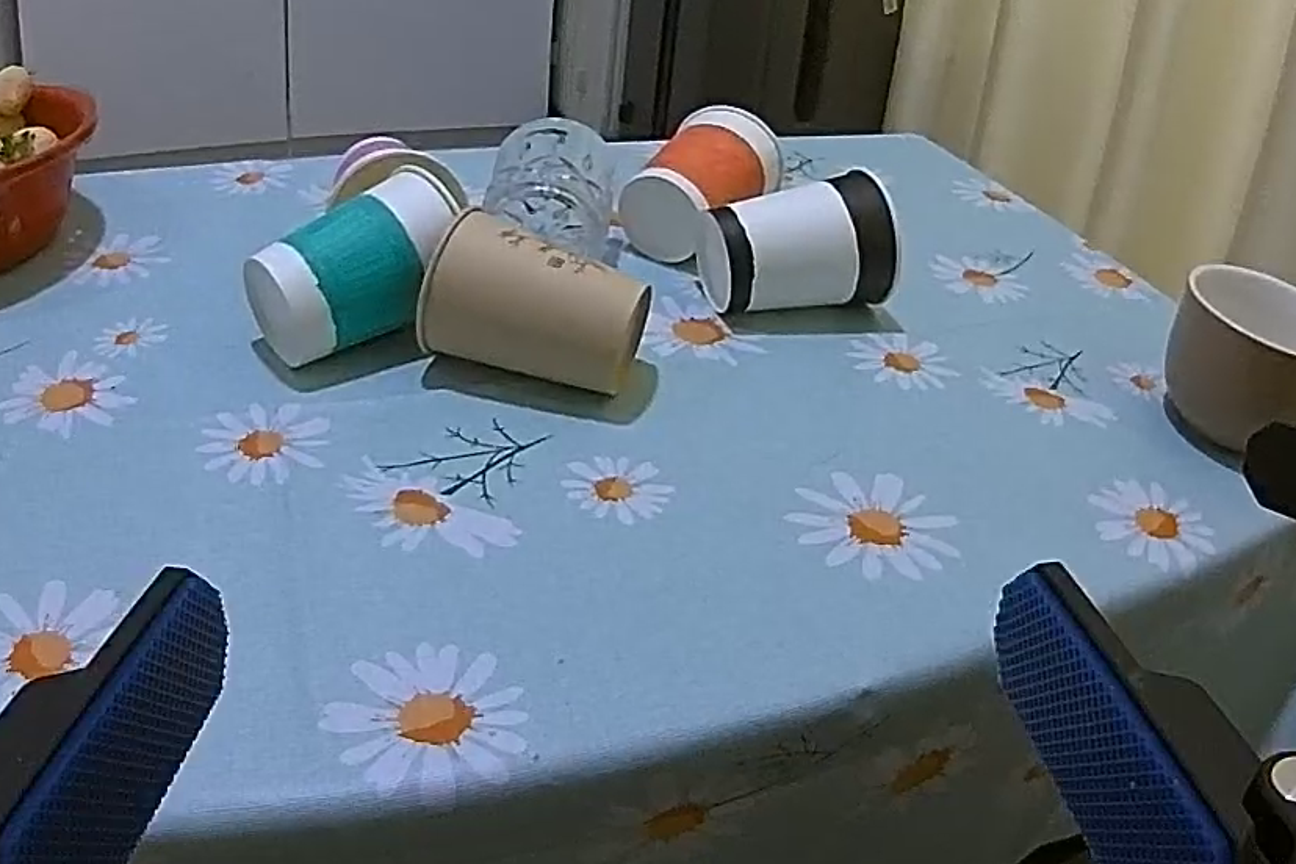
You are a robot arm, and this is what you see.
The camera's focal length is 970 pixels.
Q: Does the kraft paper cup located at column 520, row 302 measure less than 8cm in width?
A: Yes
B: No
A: A
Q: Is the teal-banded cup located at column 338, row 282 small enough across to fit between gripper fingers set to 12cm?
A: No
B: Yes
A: B
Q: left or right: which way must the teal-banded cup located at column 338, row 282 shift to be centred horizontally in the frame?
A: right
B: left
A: A
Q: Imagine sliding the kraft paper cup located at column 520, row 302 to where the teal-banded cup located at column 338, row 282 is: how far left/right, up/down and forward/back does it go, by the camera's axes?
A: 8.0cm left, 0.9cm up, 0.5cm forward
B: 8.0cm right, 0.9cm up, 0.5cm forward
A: A
